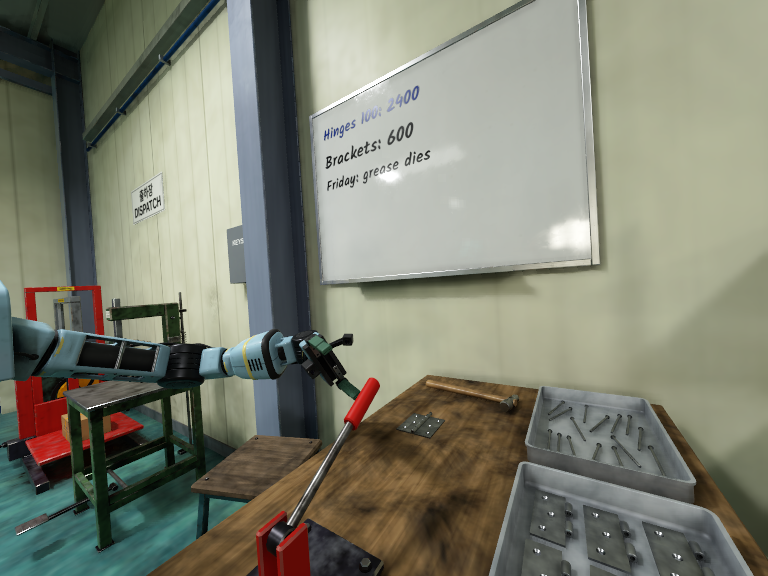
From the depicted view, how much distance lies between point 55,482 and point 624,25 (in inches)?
151.22

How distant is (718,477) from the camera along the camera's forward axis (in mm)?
763

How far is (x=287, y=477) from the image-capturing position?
0.584 m

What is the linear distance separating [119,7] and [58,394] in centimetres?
393.0

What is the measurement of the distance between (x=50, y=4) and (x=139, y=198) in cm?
262.0

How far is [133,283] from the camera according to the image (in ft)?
10.165

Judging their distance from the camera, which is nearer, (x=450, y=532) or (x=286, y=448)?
(x=450, y=532)

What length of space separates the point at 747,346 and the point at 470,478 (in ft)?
2.654

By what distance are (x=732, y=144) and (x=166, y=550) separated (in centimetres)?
264.1

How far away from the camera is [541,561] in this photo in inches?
14.69

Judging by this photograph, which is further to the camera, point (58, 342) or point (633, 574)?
point (58, 342)

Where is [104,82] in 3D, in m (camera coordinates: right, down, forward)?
(-3.257, -2.395, 3.322)

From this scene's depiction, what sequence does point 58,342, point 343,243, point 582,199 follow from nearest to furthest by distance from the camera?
point 58,342
point 582,199
point 343,243

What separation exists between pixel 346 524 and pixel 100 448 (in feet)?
5.670

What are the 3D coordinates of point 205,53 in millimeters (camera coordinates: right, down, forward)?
(-1303, -1712, 2082)

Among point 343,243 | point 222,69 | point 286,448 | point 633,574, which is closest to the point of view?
point 633,574

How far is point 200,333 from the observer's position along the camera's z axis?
7.596ft

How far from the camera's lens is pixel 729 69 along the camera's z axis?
0.721 meters

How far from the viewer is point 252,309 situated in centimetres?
147.2

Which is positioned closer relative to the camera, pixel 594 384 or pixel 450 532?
pixel 450 532

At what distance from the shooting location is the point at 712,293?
2.475 feet

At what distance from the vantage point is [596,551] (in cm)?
38.2

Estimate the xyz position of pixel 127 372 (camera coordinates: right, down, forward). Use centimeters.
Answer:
(-53.7, 17.7, 59.7)
